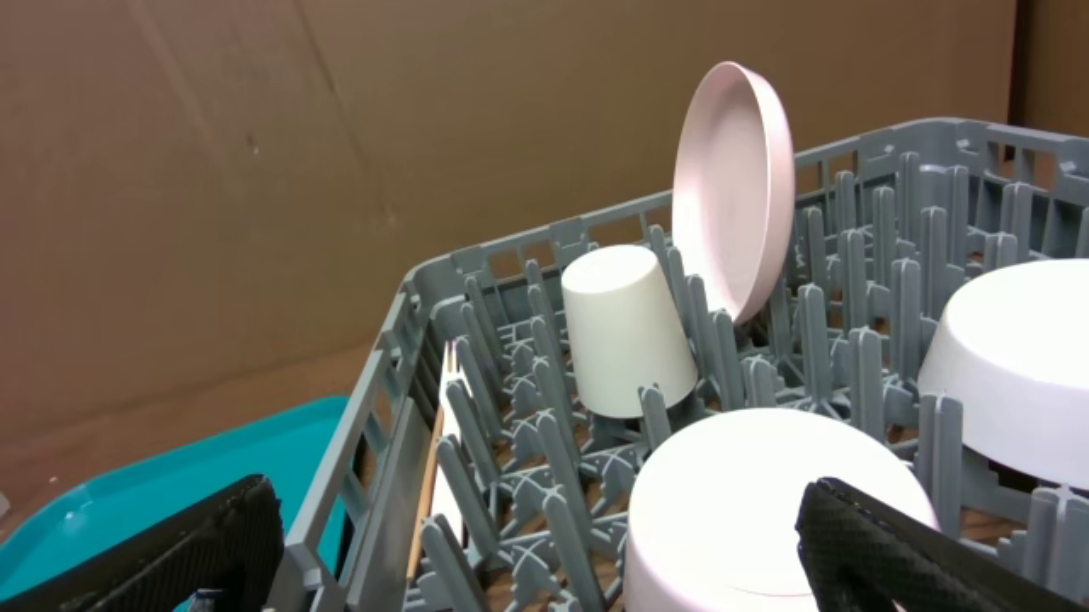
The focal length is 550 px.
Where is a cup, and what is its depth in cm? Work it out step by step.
Location: (625, 332)
Edge pixels: (571, 348), (675, 313)
Apparent span = √((675 − 571)² + (348 − 313)²) = 110 px
Real span ≈ 6.3 cm
Depth = focal length × real span ÷ apparent span = 550 × 6.3 ÷ 110 = 31.5 cm
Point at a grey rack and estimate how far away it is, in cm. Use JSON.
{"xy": [936, 211], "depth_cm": 33.9}
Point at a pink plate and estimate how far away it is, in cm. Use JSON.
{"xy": [735, 152], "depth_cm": 39.4}
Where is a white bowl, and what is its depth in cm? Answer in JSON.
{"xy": [1008, 364], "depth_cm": 22.1}
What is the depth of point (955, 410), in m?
0.215
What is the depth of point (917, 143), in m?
0.465
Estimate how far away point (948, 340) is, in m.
0.249
